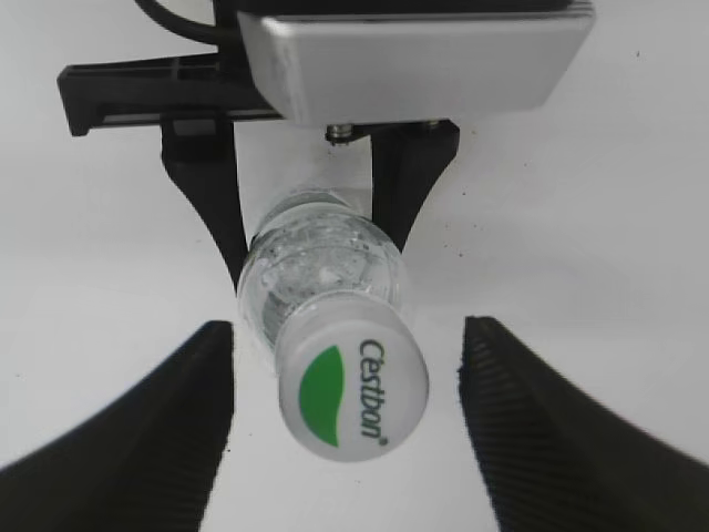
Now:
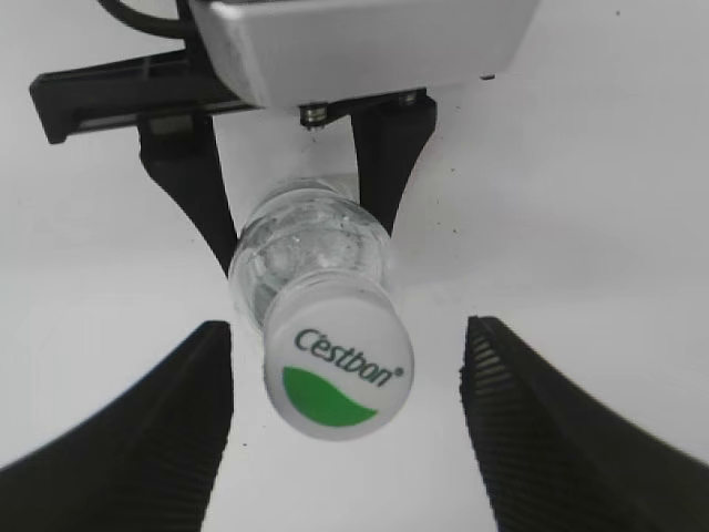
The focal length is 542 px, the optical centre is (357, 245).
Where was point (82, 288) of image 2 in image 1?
[85, 279]
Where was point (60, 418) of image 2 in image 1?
[49, 408]
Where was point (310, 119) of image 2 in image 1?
[336, 134]
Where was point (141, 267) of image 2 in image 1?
[146, 264]
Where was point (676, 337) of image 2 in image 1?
[671, 381]
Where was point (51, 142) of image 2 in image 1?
[73, 133]
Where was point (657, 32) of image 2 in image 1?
[677, 78]
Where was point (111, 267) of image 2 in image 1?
[116, 261]
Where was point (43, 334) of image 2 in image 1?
[41, 322]
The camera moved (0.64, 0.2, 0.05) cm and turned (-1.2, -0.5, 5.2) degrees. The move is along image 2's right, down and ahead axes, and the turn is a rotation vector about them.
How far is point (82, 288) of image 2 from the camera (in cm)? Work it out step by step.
Same point in image 1: (85, 279)
Lens distortion: small
Corrected for the turn = (85, 279) rotated by (1.2, 0.5, -5.2) degrees = (95, 292)
Parallax in x = 95 − 82 = 13 px
Pixels from centre = 95 − 357 = -262 px
Depth = (focal length × move right − pixels from centre × move ahead) / parallax = (542 × 0.64 − (-262) × 0.05) / 13 = (346.88 − (-13.1)) / 13 = 359.98 / 13 = 27.7 cm
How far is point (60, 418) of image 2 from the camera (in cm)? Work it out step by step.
Same point in image 1: (49, 408)
Lens distortion: small
Corrected for the turn = (49, 408) rotated by (1.2, 0.5, -5.2) degrees = (73, 422)
Parallax in x = 73 − 60 = 13 px
Pixels from centre = 73 − 357 = -284 px
Depth = (focal length × move right − pixels from centre × move ahead) / parallax = (542 × 0.64 − (-284) × 0.05) / 13 = (346.88 − (-14.2)) / 13 = 361.08 / 13 = 27.8 cm
